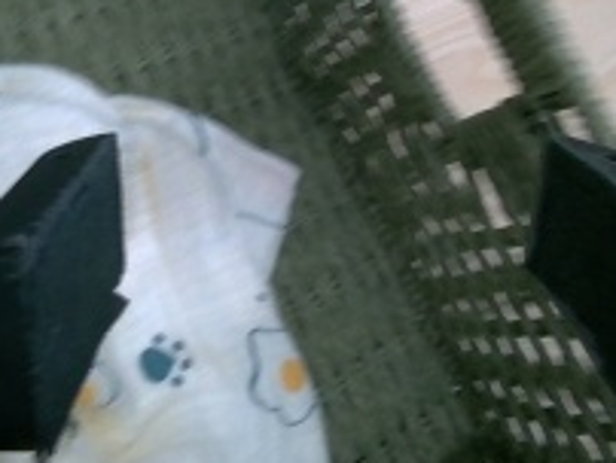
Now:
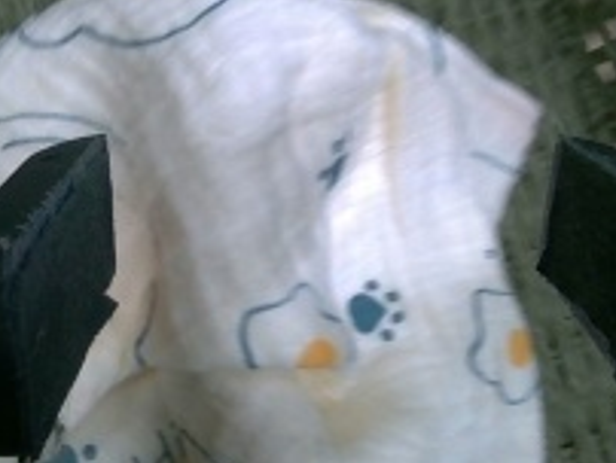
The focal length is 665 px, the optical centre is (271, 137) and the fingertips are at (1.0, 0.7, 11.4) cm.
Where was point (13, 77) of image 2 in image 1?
out of view
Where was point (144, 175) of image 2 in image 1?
out of view
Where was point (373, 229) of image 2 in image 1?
[153, 290]
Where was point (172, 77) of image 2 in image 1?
out of view
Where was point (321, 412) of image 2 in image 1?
[106, 454]
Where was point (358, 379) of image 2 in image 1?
[148, 422]
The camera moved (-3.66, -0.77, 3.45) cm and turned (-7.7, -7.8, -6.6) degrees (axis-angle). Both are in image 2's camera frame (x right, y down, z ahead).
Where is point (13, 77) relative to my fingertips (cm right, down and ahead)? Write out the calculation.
Match in image 1: out of view, so can't triangulate
Depth ≈ 13.8 cm
Right of the camera = (x − centre x) × depth / focal length = (13 − 271) × 13.8 / 665 = -5.4 cm
Down from the camera = (y − centre y) × depth / focal length = (77 − 137) × 13.8 / 665 = -1.2 cm
Offset = (right, down, depth) − fingertips = (-5.4, -1.2, 13.8) − (1.0, 0.7, 11.4) = (-6.4, -1.9, 2.4) cm
Is that point where the fingertips would close? no
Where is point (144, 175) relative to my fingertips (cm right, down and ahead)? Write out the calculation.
Match in image 1: out of view, so can't triangulate
Depth ≈ 13.5 cm
Right of the camera = (x − centre x) × depth / focal length = (144 − 271) × 13.5 / 665 = -2.6 cm
Down from the camera = (y − centre y) × depth / focal length = (175 − 137) × 13.5 / 665 = 0.8 cm
Offset = (right, down, depth) − fingertips = (-2.6, 0.8, 13.5) − (1.0, 0.7, 11.4) = (-3.6, 0.1, 2.1) cm
Is that point where the fingertips would close? no
